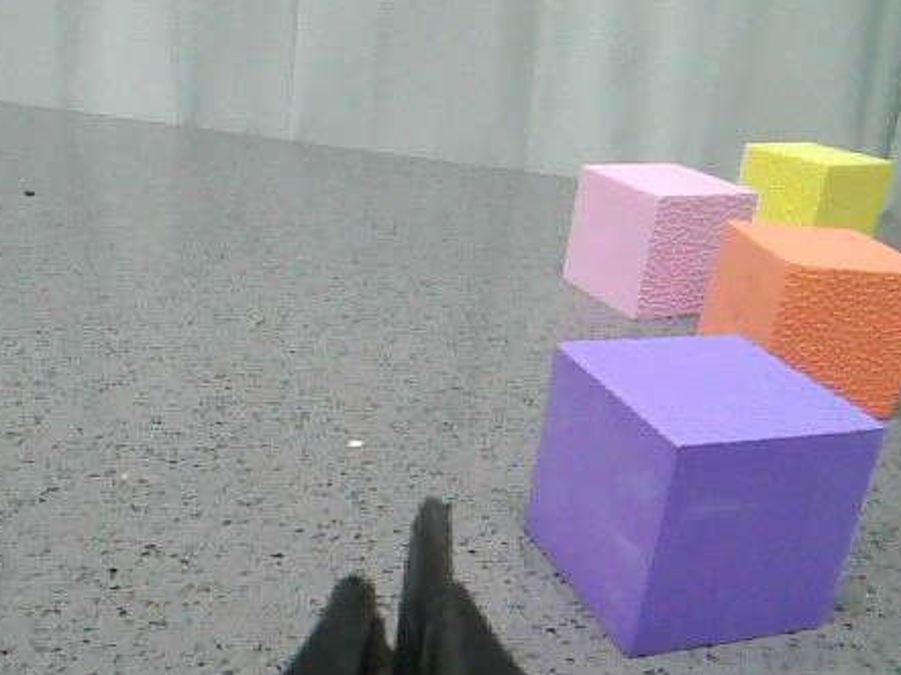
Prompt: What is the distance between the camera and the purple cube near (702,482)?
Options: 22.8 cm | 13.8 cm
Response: 22.8 cm

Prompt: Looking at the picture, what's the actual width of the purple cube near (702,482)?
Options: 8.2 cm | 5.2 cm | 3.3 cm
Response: 8.2 cm

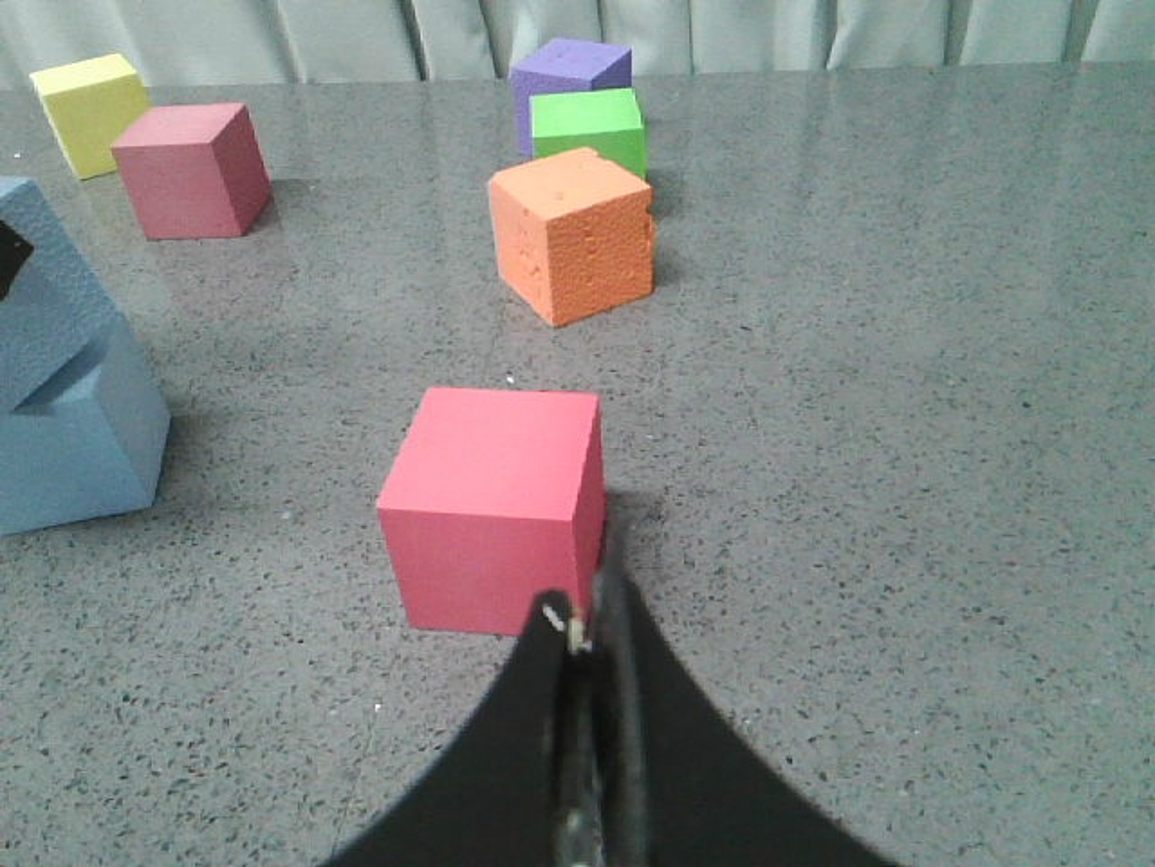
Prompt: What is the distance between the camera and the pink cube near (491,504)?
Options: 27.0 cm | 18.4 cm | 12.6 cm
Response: 27.0 cm

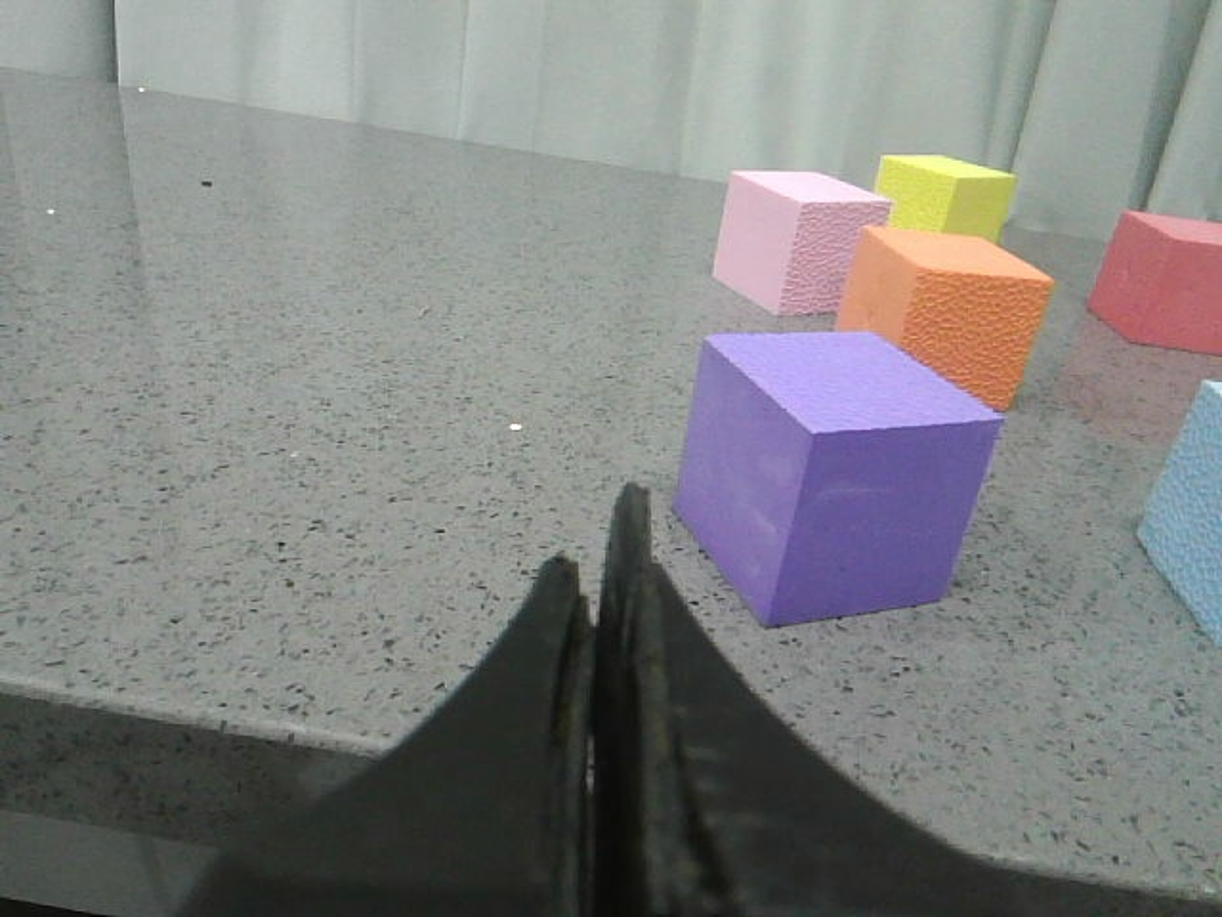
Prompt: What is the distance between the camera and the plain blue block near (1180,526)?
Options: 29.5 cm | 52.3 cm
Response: 29.5 cm

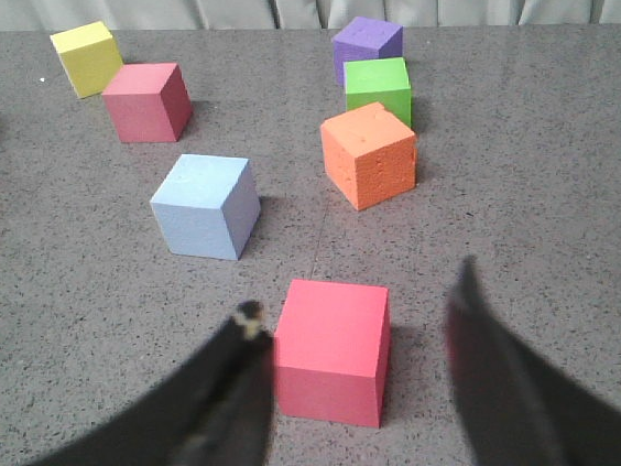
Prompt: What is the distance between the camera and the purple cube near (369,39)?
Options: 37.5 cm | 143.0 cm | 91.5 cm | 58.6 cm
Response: 58.6 cm

